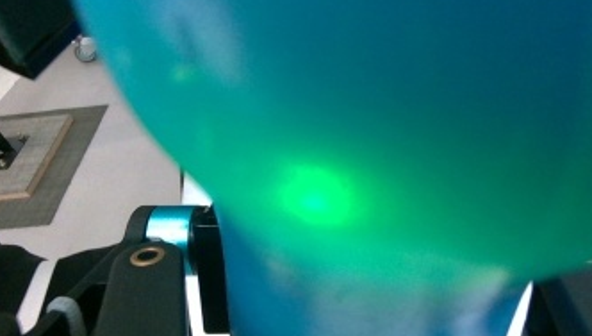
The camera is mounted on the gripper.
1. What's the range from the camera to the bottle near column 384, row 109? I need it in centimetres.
4.9 centimetres.
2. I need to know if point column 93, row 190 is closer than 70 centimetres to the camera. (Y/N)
N.
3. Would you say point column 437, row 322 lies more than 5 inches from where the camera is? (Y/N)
N.
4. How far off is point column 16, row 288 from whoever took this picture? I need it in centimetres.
31.9 centimetres.
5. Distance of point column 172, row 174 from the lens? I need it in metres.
1.331 metres.
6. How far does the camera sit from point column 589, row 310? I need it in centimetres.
6.1 centimetres.
